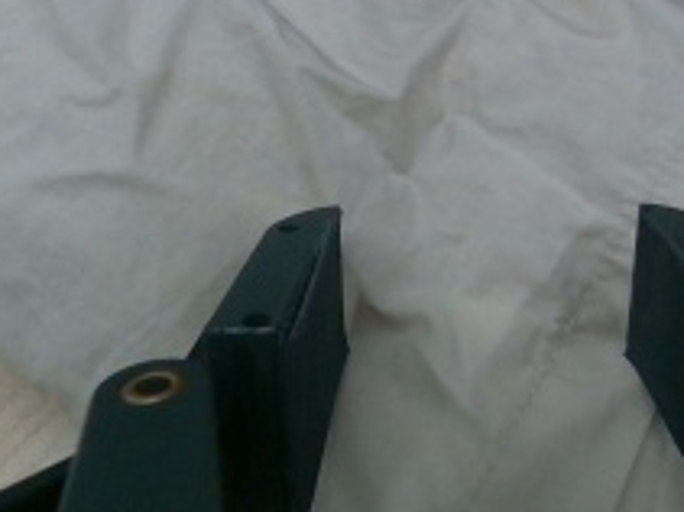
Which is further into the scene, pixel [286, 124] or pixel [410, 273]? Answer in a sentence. Pixel [286, 124], it's more distant.
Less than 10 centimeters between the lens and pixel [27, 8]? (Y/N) N
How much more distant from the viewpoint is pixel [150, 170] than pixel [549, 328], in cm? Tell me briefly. By about 2.3 centimeters.
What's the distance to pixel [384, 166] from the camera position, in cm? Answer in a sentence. The depth is 14.4 centimeters.
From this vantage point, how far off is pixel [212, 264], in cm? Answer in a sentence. It's roughly 12.7 centimeters from the lens.
